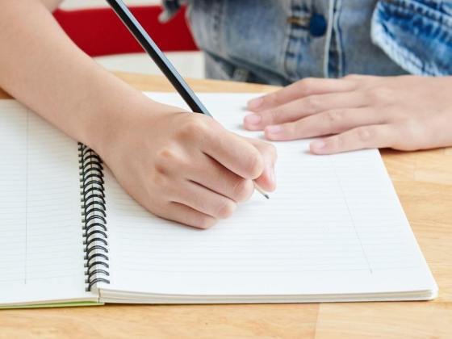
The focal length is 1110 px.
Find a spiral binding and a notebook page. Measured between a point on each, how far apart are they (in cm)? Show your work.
Spiral binding: pixel (93, 216), depth ≈ 64.1 cm
Notebook page: pixel (274, 232), depth ≈ 64.3 cm
Difference in the image plane ≈ 10.5 cm
Depth difference = 64.3 - 64.1 = 0.2 cm
Straight-line distance = sqrt(difference in the image plane^2 + depth difference^2) = sqrt(10.5^2 + 0.2^2) = 10.5 cm
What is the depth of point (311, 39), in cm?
87.9
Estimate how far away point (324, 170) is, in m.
0.701
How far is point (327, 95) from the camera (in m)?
0.758
